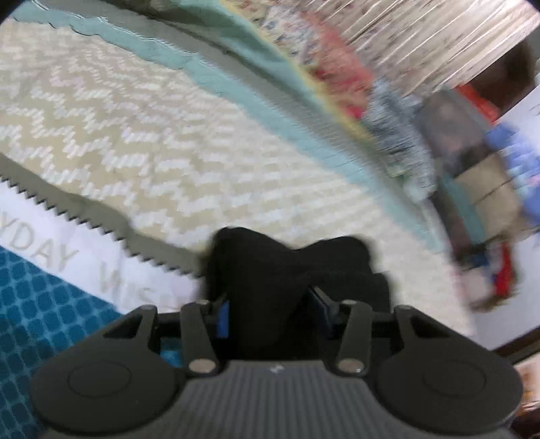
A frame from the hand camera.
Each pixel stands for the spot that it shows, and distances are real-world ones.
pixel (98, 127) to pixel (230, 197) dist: 15 cm
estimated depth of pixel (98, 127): 17 cm
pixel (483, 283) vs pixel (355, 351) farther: pixel (483, 283)
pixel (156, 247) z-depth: 16 cm
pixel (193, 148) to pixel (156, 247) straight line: 12 cm
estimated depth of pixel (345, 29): 93 cm
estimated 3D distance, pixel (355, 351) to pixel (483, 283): 103 cm
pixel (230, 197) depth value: 24 cm
